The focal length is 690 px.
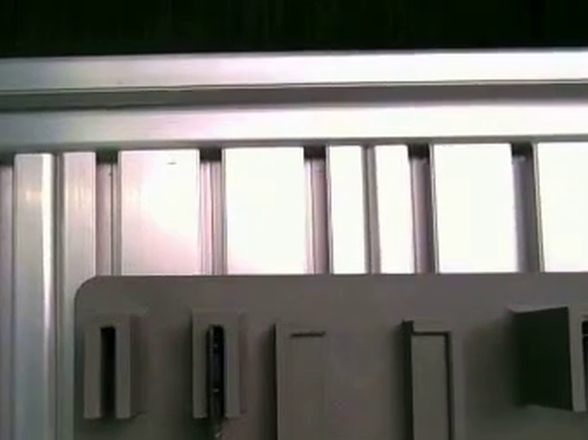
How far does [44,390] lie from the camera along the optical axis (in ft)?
0.787

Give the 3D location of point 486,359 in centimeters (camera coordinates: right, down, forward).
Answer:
(7.0, 5.1, 25.4)

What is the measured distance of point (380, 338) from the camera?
250 millimetres

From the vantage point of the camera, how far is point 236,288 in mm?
249

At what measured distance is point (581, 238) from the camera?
10.71 inches

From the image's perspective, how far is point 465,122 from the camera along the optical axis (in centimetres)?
27.5

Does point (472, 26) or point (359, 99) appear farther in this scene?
point (472, 26)

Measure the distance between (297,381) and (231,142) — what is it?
0.093 meters

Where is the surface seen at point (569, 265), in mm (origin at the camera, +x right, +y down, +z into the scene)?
(103, 18, 269)

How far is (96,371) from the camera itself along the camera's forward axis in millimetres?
217

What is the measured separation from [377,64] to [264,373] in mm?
125

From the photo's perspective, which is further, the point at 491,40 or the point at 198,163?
the point at 491,40

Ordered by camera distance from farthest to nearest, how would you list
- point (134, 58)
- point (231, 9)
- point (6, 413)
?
point (231, 9), point (134, 58), point (6, 413)

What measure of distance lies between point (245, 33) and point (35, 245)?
0.919m

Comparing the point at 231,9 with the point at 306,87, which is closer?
the point at 306,87

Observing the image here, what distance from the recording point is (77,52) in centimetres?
109.2

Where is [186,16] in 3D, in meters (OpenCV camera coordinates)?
(-0.172, -0.320, 1.113)

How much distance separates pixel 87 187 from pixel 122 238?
2.4 centimetres

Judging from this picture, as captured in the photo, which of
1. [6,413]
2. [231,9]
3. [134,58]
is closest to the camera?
[6,413]

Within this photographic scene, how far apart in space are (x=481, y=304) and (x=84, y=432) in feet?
0.499

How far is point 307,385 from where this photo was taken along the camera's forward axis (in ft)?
0.775

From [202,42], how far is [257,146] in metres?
0.891

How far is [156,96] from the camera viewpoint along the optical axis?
0.874ft
